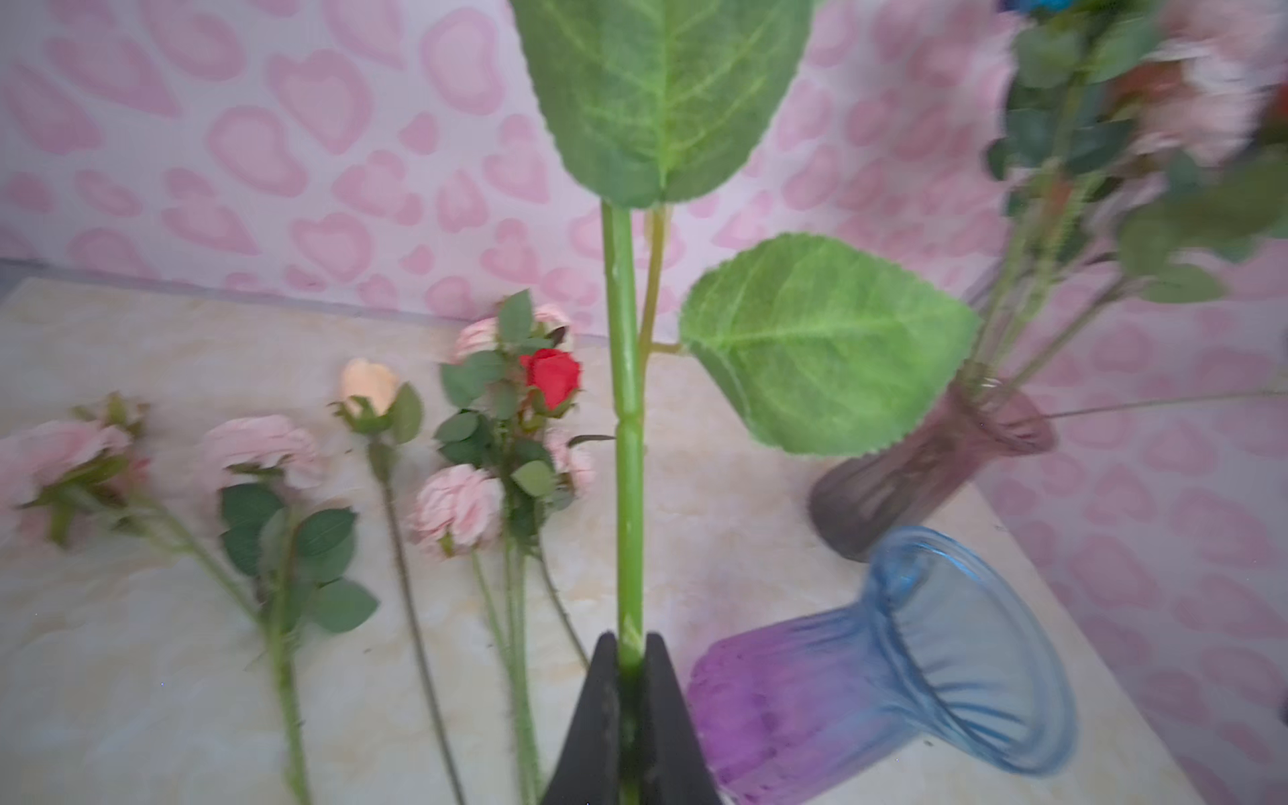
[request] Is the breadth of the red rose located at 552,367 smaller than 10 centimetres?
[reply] Yes
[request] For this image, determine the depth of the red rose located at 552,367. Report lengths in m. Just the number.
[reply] 0.403
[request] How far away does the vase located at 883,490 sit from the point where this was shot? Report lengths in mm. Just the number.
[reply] 454
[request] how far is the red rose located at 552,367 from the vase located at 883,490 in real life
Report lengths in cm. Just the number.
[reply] 34.8
